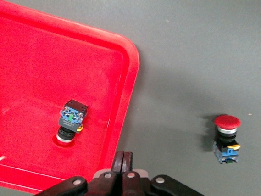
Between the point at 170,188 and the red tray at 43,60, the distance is 27 cm.
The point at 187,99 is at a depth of 30 cm.
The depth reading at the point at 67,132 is 30 cm.
